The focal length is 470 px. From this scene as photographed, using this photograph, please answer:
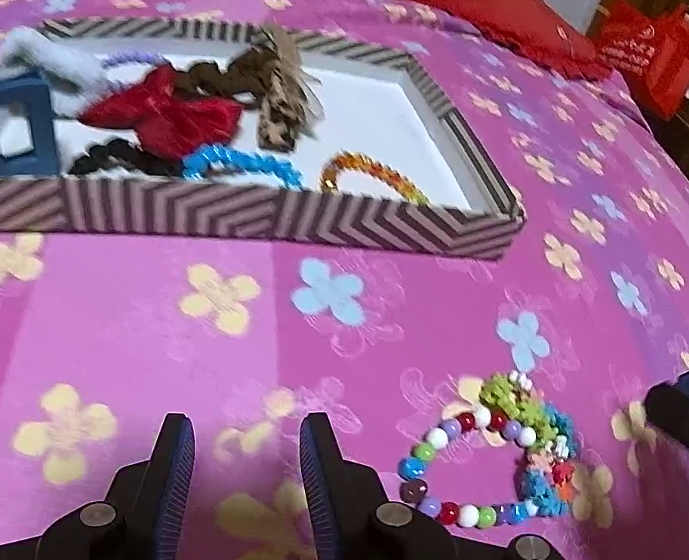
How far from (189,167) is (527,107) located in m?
0.440

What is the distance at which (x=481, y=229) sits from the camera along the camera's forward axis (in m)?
0.257

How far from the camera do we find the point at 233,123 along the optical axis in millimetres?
273

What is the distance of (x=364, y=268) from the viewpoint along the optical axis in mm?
246

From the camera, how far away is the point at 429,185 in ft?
1.032

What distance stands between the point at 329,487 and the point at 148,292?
144 mm

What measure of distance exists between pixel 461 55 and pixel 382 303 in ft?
1.576

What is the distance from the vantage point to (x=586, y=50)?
0.719 m

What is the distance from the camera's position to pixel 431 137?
1.182 ft

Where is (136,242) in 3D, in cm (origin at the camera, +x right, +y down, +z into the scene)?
(-10.2, -2.0, 21.3)

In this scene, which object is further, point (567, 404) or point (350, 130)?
point (350, 130)

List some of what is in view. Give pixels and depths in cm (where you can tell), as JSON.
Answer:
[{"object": "red bow", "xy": [173, 113], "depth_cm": 25.5}, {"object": "blue bracelet", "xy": [244, 163]}, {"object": "striped box", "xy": [217, 215], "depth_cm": 21.4}, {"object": "orange bracelet", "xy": [373, 170]}, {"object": "blue hair clip", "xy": [13, 126], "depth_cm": 24.2}]

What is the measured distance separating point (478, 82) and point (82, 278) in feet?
1.590

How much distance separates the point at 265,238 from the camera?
235mm

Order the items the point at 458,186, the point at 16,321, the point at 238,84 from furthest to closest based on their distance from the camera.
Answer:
the point at 458,186
the point at 238,84
the point at 16,321

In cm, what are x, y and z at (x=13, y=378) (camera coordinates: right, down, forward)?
(-13.2, 3.9, 15.0)

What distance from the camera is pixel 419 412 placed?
0.199 m

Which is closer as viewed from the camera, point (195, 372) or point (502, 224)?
point (195, 372)
